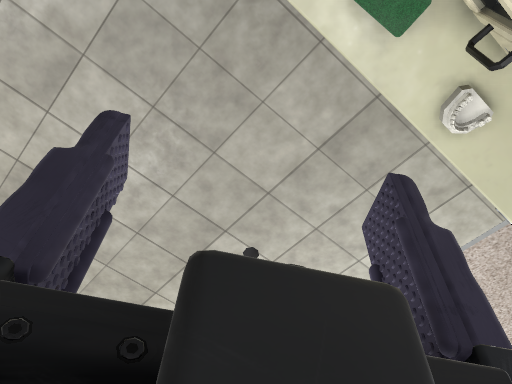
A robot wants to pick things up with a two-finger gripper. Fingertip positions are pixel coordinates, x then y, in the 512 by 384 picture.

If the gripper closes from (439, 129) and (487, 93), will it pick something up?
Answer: Yes

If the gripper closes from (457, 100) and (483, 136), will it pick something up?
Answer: No

